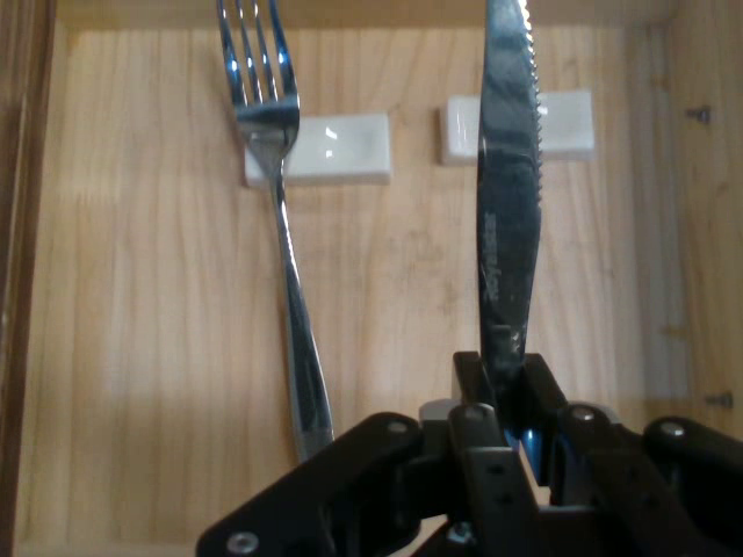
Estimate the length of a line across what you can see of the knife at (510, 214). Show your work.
Physical size ≈ 1.5 cm
Edge pixels: (477, 214), (539, 214)
Apparent size = 539 - 477 = 62 px
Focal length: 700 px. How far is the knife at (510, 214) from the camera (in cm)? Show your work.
Distance from the camera = focal length × physical size / apparent size = 700 × 1.5 / 62 = 16.9 cm
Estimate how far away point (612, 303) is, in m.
0.359
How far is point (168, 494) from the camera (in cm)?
34.9
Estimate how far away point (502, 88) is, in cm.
15.9
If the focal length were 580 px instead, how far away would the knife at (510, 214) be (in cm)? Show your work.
Distance from the camera = focal length × physical size / apparent size = 580 × 1.5 / 62 = 14.0 cm
